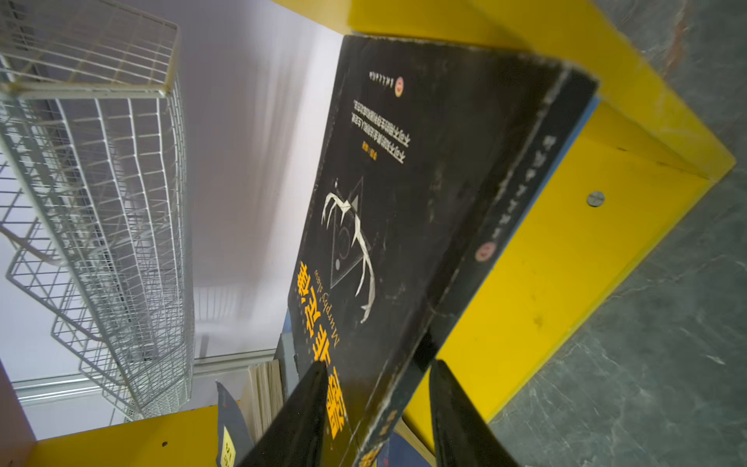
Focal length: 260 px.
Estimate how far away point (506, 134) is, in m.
0.062
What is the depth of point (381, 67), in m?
0.118
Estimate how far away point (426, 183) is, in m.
0.086
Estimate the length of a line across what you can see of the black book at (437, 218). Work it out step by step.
Actual size ≈ 12.9 cm
Edge pixels: (392, 431), (474, 47)
Size in the image = sqrt((474 - 392)^2 + (431 - 47)^2) = 393 px
